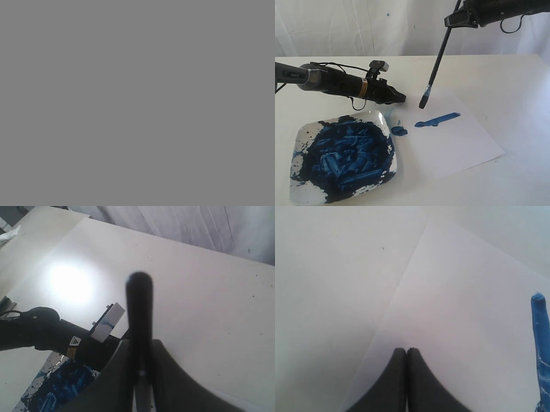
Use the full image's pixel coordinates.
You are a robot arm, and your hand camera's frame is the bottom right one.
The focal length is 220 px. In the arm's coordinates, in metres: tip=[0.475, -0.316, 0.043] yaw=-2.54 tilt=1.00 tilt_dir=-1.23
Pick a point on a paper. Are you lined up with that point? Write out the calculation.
Paper: at (463, 320)
Where the gripper would land, going straight down: (400, 369)
Gap right in the image ~ 0.049 m
Gap up in the image ~ 0.041 m
Image right, in the arm's axes = (cos(yaw), sin(yaw)) = (cos(-2.54), sin(-2.54)) = (-0.824, -0.566)
Image up, in the arm's axes = (-sin(yaw), cos(yaw)) = (0.566, -0.824)
Move = gap right * image right + gap up * image up = 0.049 * (-0.824, -0.566) + 0.041 * (0.566, -0.824) = (-0.017, -0.062) m
New position = tip + move = (0.475, -0.316) + (-0.017, -0.062) = (0.458, -0.378) m
Length of the move = sqrt((-0.017)**2 + (-0.062)**2) = 0.064 m
Lined up (within 0.02 m)? 0.064 >= 0.02, so no
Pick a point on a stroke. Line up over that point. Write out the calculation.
Stroke: at (541, 342)
Where the gripper would land, going straight down: (400, 369)
Gap right in the image ~ 0.115 m
Gap up in the image ~ 0.034 m
Image right, in the arm's axes = (cos(yaw), sin(yaw)) = (cos(-2.54), sin(-2.54)) = (-0.824, -0.566)
Image up, in the arm's axes = (-sin(yaw), cos(yaw)) = (0.566, -0.824)
Move = gap right * image right + gap up * image up = 0.115 * (-0.824, -0.566) + 0.034 * (0.566, -0.824) = (-0.076, -0.093) m
New position = tip + move = (0.475, -0.316) + (-0.076, -0.093) = (0.399, -0.409) m
Length of the move = sqrt((-0.076)**2 + (-0.093)**2) = 0.120 m
Lined up to begin with (within 0.02 m)? 0.120 >= 0.02, so no
